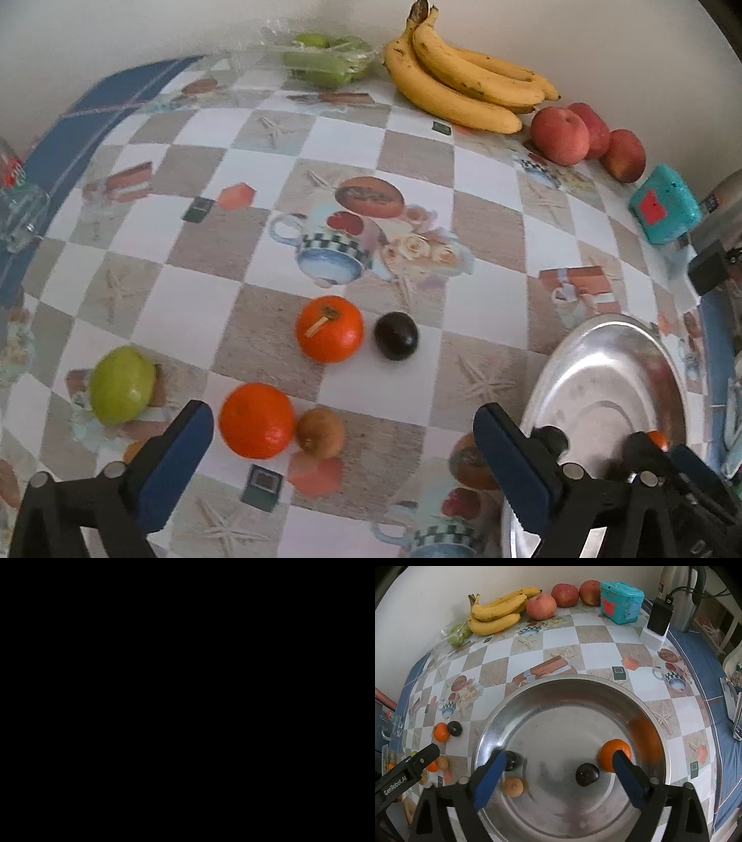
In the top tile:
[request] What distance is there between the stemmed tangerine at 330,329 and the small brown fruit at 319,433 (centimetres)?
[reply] 5.2 centimetres
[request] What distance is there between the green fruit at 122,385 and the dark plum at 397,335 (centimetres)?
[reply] 15.7 centimetres
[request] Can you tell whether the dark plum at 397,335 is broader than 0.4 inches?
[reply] yes
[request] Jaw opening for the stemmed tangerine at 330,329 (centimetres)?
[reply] 3.7 centimetres
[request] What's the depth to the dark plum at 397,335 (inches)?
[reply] 6.7 inches
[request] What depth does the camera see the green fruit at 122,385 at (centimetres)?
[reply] 13.9 centimetres
